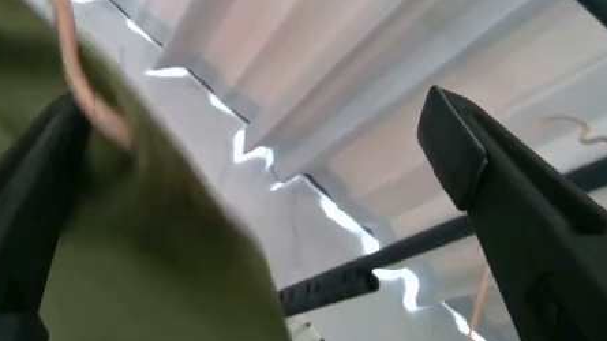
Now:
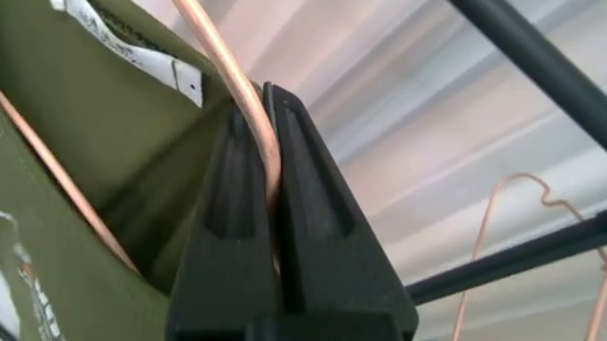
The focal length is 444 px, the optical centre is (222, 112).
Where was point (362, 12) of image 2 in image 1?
out of view
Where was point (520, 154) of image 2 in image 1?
[559, 107]
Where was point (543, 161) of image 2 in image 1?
[584, 114]
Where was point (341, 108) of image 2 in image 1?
[371, 63]
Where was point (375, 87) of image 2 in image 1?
[407, 41]
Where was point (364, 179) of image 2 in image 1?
[394, 136]
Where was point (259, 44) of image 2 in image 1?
out of view
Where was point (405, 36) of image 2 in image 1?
out of view
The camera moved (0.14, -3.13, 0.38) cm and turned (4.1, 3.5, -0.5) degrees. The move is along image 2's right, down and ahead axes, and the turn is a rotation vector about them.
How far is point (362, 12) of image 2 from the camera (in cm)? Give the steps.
Match in image 1: out of view, so can't triangulate
Depth by eye ≈ 106.2 cm
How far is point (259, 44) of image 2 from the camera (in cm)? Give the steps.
Match in image 1: out of view, so can't triangulate
Depth by eye ≈ 124.7 cm
